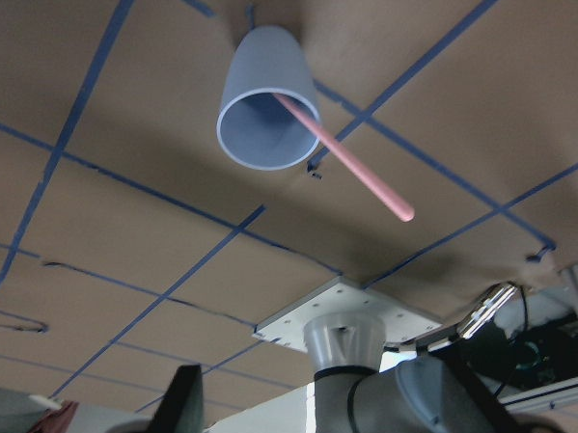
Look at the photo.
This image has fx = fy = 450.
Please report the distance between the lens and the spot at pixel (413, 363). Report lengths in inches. It's roughly 20 in from the lens.
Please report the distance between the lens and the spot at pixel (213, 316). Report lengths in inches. It's roughly 28 in from the lens.
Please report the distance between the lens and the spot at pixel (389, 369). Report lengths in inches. It's roughly 22 in from the lens.
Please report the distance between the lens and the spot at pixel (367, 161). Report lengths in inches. It's roughly 19 in from the lens.
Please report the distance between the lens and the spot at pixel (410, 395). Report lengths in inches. It's roughly 19 in from the lens.
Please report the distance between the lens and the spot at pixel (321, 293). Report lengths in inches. It's roughly 26 in from the lens.
